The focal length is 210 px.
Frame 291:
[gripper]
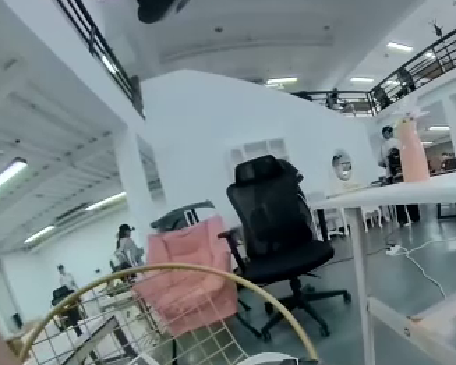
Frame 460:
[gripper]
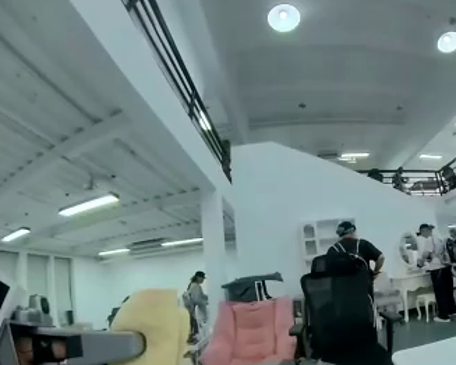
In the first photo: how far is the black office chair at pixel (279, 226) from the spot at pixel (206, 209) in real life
approximately 1.12 meters

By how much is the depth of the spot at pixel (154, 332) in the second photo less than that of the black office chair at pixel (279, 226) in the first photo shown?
1.23 meters

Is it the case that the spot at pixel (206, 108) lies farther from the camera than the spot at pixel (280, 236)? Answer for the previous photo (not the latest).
yes

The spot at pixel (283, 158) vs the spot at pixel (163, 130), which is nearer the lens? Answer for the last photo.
the spot at pixel (163, 130)

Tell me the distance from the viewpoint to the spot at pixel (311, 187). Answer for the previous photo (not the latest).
approximately 3.55 meters

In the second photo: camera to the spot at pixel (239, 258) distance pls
approximately 3.37 meters

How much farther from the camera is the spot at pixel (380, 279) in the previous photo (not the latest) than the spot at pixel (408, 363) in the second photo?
0.96 meters

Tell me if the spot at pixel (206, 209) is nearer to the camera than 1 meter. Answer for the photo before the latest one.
no

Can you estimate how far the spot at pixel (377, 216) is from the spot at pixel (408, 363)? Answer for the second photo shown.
approximately 3.62 meters

